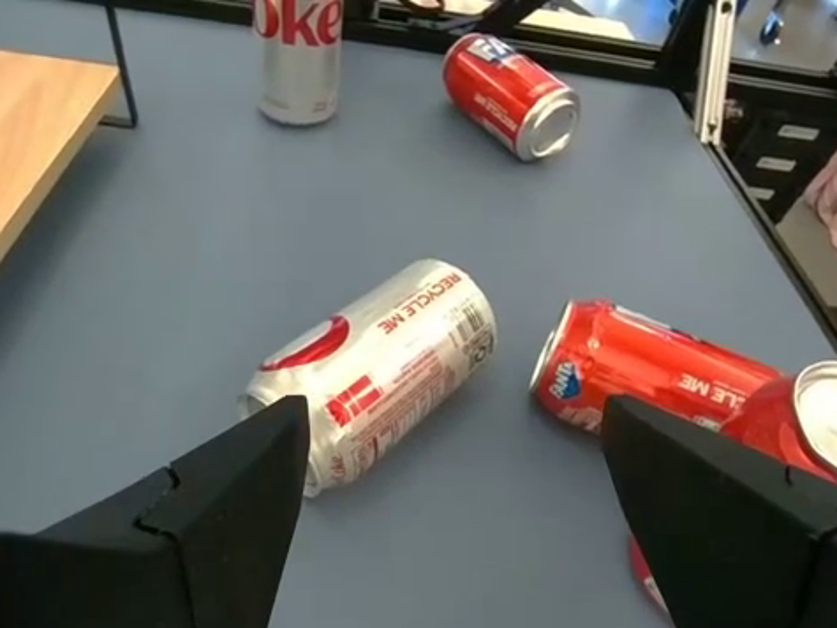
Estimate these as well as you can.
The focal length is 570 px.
With only the camera's flash as light, would the silver Diet Coke can near x=298, y=23 receive more flash light than the silver-and-red can near x=385, y=358?

no

Rebuilding this photo as paper cutout layers, should the silver-and-red can near x=385, y=358 be placed behind the silver Diet Coke can near x=298, y=23?

no

